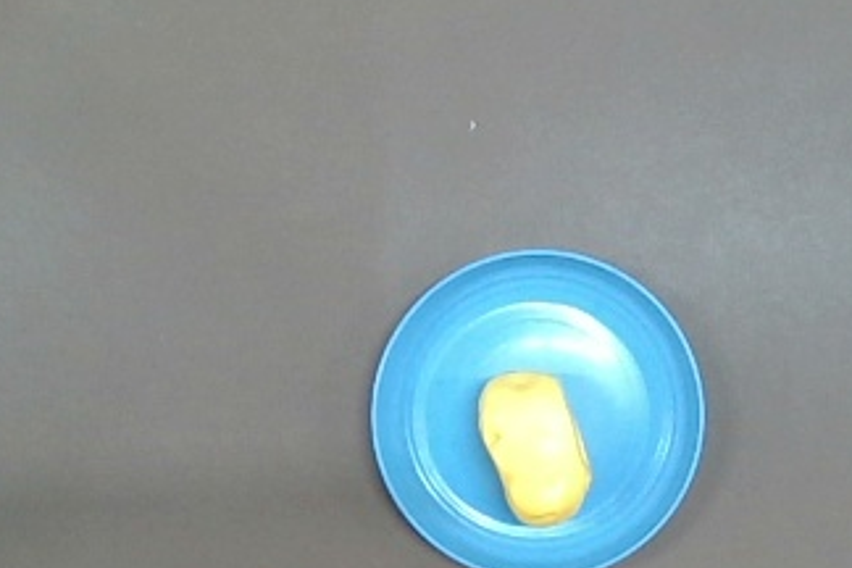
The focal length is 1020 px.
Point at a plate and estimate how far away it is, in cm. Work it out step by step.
Position in the image: (558, 314)
Endpoints: (372, 415), (703, 415)
Size in pixels = 703 - 372 = 331 px
Actual size ~ 19.8 cm
Distance = focal length * actual size / size in pixels = 1020 * 19.8 / 331 = 61.0 cm
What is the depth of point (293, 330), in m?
0.624
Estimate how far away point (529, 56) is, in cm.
60.5
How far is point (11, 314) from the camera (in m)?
0.627
